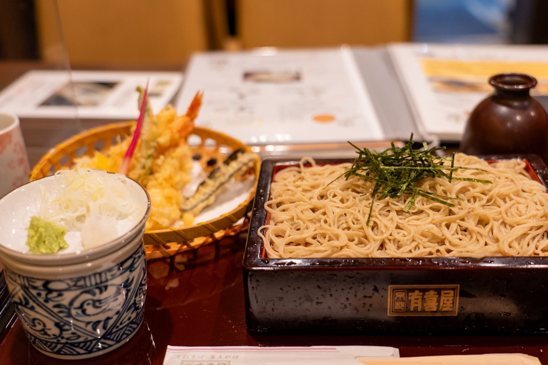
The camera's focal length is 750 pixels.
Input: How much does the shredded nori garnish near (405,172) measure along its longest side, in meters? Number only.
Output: 0.114
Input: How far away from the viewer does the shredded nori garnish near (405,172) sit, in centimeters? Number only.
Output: 52.8
